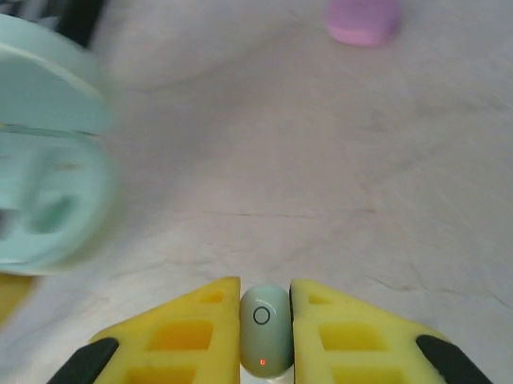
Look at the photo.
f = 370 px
Question: Which side edge of the image, right or left, would the closed pink case located at <364, 16> reach first if pushed sideways along the shortest route out?
Options: left | right
Answer: right

Question: Would swinging the camera left bring the closed pink case located at <364, 16> closer to the middle of the image?
Options: yes | no
Answer: no

